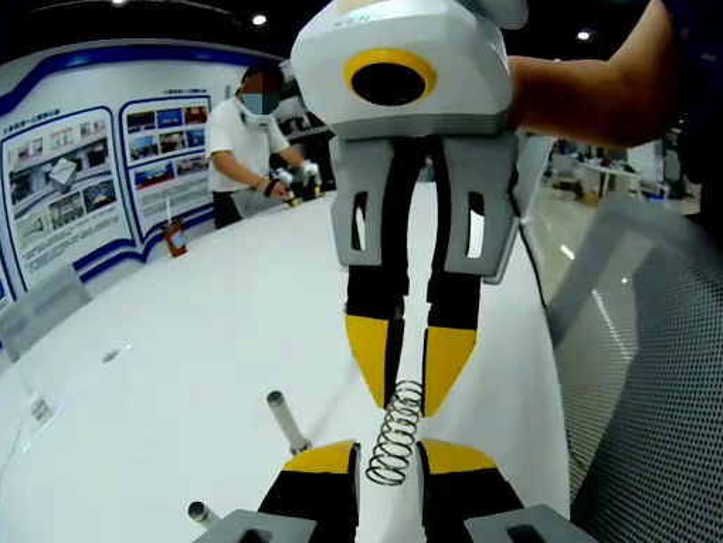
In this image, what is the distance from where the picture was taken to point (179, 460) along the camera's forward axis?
0.182m

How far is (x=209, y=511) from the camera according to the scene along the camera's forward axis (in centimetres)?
9.8

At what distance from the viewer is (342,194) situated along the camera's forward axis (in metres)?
0.133

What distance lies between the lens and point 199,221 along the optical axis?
2.336m

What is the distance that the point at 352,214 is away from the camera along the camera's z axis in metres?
0.131

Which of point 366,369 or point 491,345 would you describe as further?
point 491,345

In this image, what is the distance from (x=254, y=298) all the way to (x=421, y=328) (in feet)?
0.923

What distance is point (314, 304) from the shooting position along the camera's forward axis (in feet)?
1.355

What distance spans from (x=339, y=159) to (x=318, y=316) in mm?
273

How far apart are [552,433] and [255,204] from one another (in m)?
1.546

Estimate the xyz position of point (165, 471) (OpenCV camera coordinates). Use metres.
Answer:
(-0.170, 0.160, 0.169)

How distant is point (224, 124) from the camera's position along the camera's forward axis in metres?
1.223

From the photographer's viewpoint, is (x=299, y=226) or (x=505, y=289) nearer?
(x=505, y=289)

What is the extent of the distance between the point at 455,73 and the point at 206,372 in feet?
1.143

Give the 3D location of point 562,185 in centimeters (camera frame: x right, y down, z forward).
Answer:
(327.3, -153.0, 404.0)

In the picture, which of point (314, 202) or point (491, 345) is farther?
point (314, 202)

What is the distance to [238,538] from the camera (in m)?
0.041

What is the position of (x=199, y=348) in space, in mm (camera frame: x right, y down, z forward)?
(-216, 95, 346)

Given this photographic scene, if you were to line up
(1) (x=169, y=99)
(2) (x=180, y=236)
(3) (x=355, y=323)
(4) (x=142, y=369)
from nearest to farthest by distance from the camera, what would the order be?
1. (3) (x=355, y=323)
2. (4) (x=142, y=369)
3. (2) (x=180, y=236)
4. (1) (x=169, y=99)

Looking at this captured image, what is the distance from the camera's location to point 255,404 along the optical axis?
0.243 m

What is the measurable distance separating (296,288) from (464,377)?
312mm

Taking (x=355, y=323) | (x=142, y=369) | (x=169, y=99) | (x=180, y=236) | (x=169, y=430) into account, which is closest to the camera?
(x=355, y=323)

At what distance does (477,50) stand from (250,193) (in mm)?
1538
